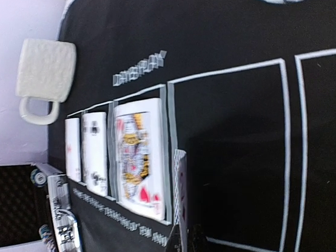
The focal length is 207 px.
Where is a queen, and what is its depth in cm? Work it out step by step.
Position in the image: (138, 164)
Edges: (137, 100), (140, 215)
Size in pixels = sqrt((140 - 137)^2 + (215 - 100)^2) = 115 px
Actual size: about 8.8 cm
Depth = focal length * actual size / size in pixels = 207 * 8.8 / 115 = 15.8 cm
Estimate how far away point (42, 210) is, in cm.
38.3
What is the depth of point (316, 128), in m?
0.075
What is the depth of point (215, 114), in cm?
11.0
